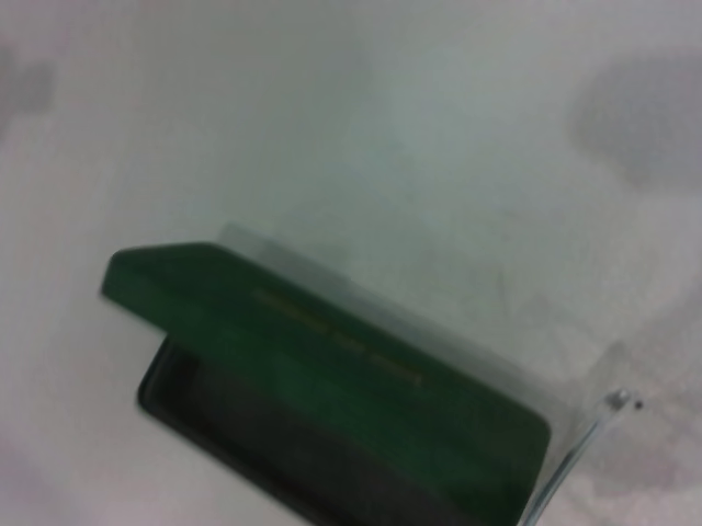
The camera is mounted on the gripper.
Where along the depth axis is the case @ (329,384), counting from the camera? I need it in cm. Round it. Digits only.

21

Depth to point (572,441), please. I need it in cm. Round it. Digits only.

26

For point (437,429) and point (125,471), which is farther from the camera?

point (125,471)

Compared with point (433,247), is point (384,350) closer to the camera?

yes

what's the gap in depth from point (644,42) to point (219,100)
I need it in cm. Round it. Digits only.

6

Let me check the distance from point (572,441) to point (384,350). I need it in cm. Round it. Digits only.

8

How far apart are point (125,471) and the case @ (329,384) in real space, point to point? I need it in cm. Round it. Digits only.

16

